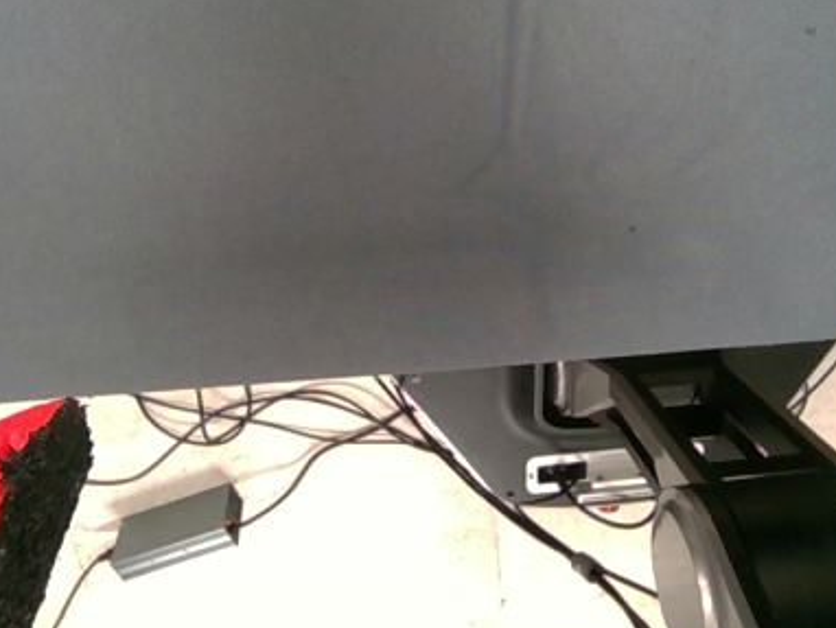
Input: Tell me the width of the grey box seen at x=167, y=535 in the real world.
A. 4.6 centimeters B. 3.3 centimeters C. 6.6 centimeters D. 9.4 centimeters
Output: D
